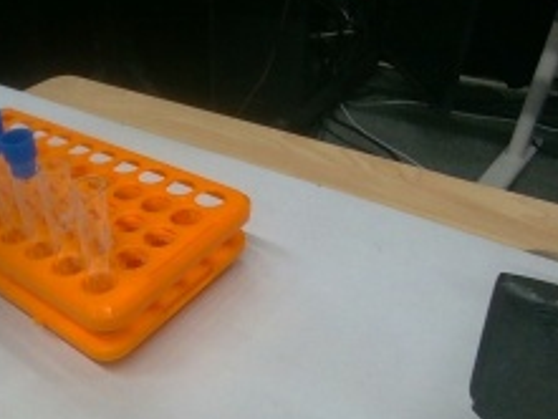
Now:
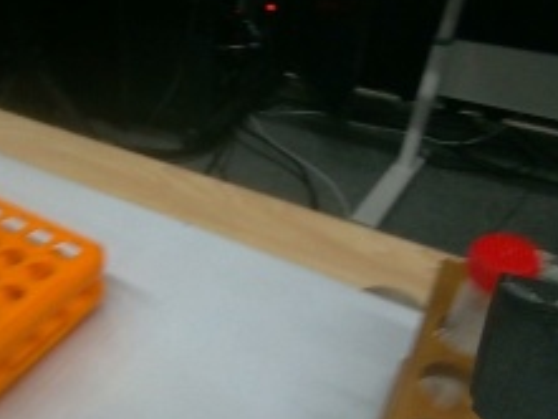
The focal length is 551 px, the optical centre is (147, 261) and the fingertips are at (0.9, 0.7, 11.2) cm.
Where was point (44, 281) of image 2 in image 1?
[189, 229]
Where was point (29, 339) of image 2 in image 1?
[177, 284]
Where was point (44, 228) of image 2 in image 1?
[184, 179]
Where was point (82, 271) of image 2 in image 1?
[226, 220]
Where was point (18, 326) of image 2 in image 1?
[167, 271]
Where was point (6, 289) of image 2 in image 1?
[152, 235]
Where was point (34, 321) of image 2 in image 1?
[181, 267]
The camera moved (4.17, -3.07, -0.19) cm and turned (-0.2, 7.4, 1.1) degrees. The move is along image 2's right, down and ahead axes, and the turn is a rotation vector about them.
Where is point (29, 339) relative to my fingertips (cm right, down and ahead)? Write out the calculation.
In image 1: (177, 284)
Lens distortion: small
With the camera's turn undone = (177, 284) rotated by (0.2, -7.4, -1.1) degrees = (106, 282)
Disparity in x = 106 − 29 = 77 px
Pixels from centre = 106 − 147 = -41 px
Depth = (focal length × move right − pixels from centre × move ahead) ÷ disparity = (551 × 4.17 − (-41) × (-0.19)) ÷ 77 = (2297.67 − 7.79) ÷ 77 = 2289.88 ÷ 77 = 29.7 cm
Right of the camera = (x − centre x) × depth ÷ focal length = (29 − 147) × 29.7 ÷ 551 = -6.4 cm
Down from the camera = (y − centre y) × depth ÷ focal length = (339 − 261) × 29.7 ÷ 551 = 4.2 cm
From the fingertips = (right, down, depth) − fingertips = (-6.4, 4.2, 29.7) − (0.9, 0.7, 11.2) = (-7.3, 3.5, 18.5) cm
If I closed now, would that point be between the fingertips? no
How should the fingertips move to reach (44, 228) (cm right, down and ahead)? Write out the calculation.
In image 1: (184, 179)
Lens distortion: small
With the camera's turn undone = (184, 179) rotated by (0.2, -7.4, -1.1) degrees = (111, 177)
Disparity in x = 111 − 44 = 67 px
Pixels from centre = 111 − 147 = -36 px
Depth = (focal length × move right − pixels from centre × move ahead) ÷ disparity = (551 × 4.17 − (-36) × (-0.19)) ÷ 67 = (2297.67 − 6.84) ÷ 67 = 2290.83 ÷ 67 = 34.2 cm
Right of the camera = (x − centre x) × depth ÷ focal length = (44 − 147) × 34.2 ÷ 551 = -6.4 cm
Down from the camera = (y − centre y) × depth ÷ focal length = (228 − 261) × 34.2 ÷ 551 = -2.0 cm
From the fingertips = (right, down, depth) − fingertips = (-6.4, -2.0, 34.2) − (0.9, 0.7, 11.2) = (-7.3, -2.7, 23.0) cm
If I closed now, would that point be between the fingertips? no
